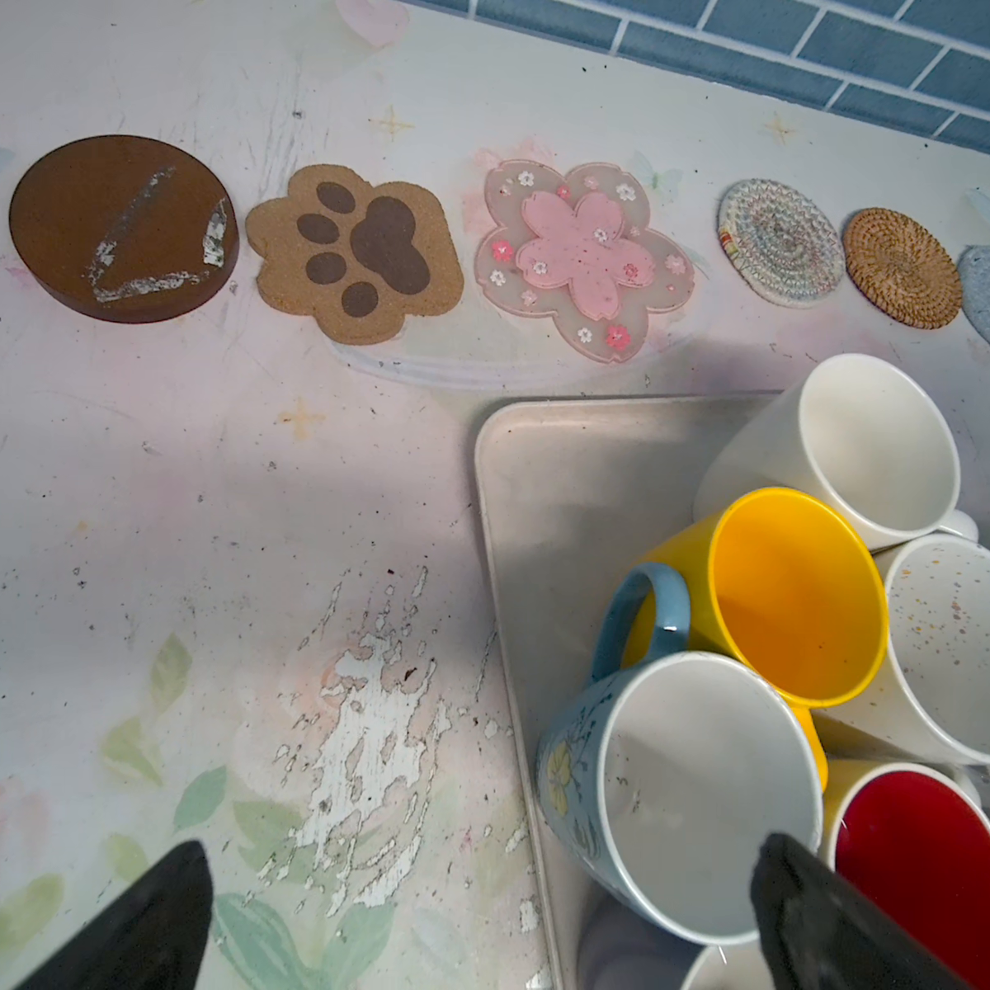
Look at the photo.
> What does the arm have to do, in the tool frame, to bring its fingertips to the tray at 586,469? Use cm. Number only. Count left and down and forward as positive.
(-6.4, 2.7, 24.5)
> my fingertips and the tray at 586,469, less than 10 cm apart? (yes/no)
no
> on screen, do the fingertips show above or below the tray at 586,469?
below
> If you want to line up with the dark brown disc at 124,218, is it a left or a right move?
left
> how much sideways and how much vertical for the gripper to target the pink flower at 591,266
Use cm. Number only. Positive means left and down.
(-7.8, -7.1)
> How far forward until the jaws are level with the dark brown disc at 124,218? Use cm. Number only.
28.0
